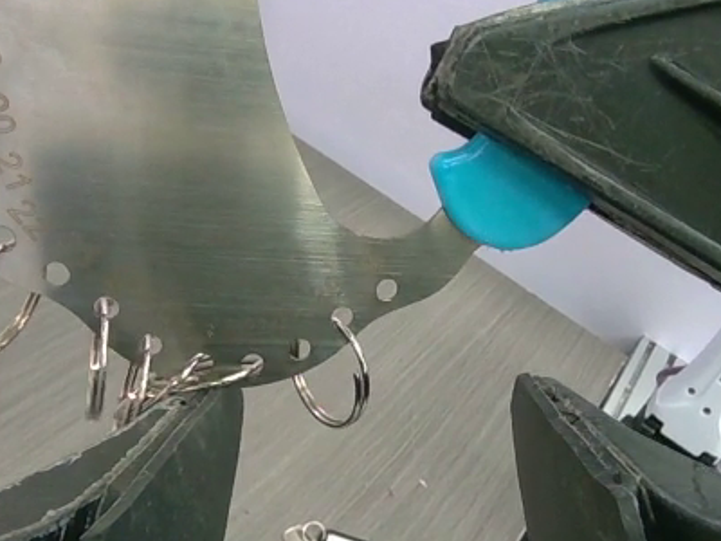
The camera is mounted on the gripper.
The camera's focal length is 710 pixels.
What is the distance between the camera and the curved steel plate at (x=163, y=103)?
Approx. 11.2 cm.
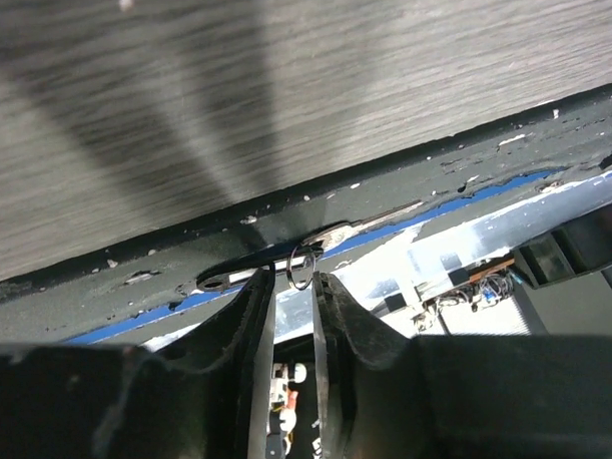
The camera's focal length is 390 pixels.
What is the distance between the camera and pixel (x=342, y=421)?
Approx. 6.1 cm.
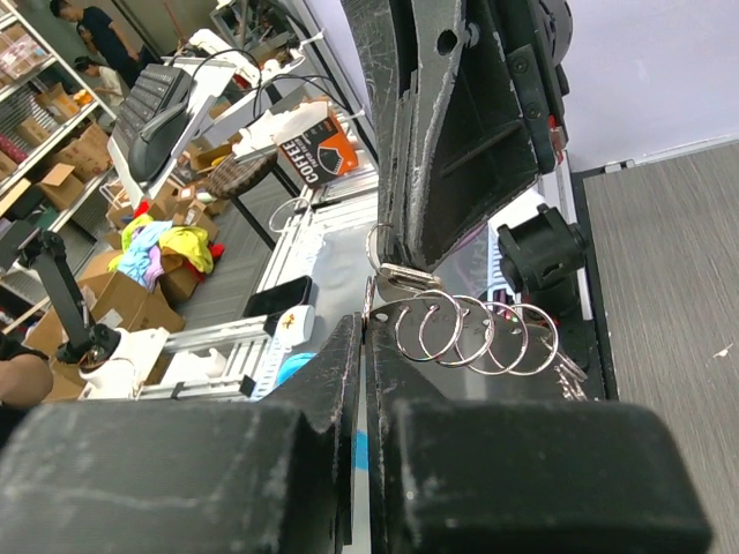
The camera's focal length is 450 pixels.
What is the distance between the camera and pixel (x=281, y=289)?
Approx. 83.2 cm.
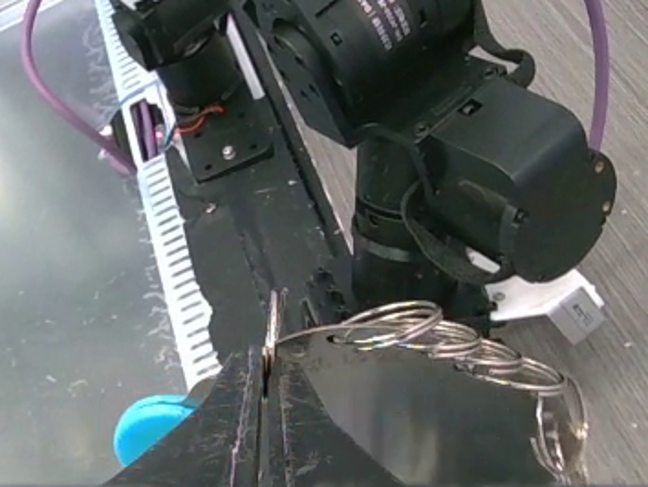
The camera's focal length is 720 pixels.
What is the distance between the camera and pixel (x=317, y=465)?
Approx. 8.7 cm.
